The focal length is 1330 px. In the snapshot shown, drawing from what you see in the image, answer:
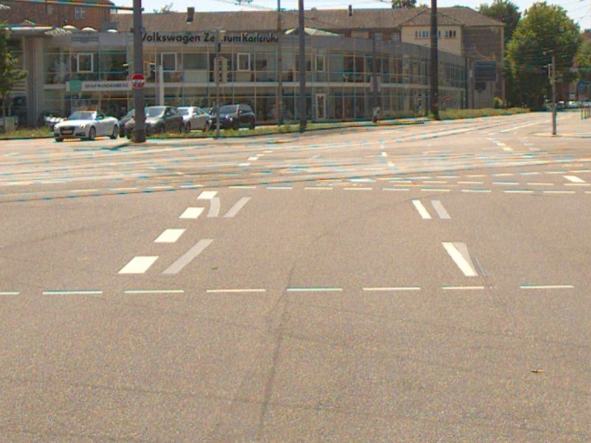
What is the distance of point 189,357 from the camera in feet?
27.8

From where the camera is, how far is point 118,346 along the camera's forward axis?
8.84 meters

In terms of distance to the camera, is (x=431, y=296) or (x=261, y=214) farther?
(x=261, y=214)

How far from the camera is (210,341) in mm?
8983

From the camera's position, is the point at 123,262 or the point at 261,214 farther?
the point at 261,214

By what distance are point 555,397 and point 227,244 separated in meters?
8.38

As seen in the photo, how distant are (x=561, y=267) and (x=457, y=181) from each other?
39.6 feet

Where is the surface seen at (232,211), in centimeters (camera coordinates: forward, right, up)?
(1943, -92, 14)

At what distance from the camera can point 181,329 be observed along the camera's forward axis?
31.3 ft

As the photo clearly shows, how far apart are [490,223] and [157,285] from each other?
7041 mm

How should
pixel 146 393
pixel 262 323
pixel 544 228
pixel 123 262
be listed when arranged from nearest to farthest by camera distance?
1. pixel 146 393
2. pixel 262 323
3. pixel 123 262
4. pixel 544 228

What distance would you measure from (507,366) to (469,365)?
229 mm

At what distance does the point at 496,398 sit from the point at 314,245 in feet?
26.5

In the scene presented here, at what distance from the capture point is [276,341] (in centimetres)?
906

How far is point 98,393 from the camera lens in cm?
735

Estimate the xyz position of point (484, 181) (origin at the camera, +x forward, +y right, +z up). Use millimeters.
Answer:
(25264, 3575, 715)

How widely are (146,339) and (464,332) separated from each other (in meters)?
2.22

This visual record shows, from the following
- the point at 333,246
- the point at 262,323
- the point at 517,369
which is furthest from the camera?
the point at 333,246

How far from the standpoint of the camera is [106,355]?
850 centimetres

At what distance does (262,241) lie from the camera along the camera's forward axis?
51.2 feet

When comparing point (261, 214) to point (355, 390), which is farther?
point (261, 214)

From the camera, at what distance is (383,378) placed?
7.78m

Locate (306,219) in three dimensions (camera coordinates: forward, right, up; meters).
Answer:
(18.49, 0.15, 0.03)
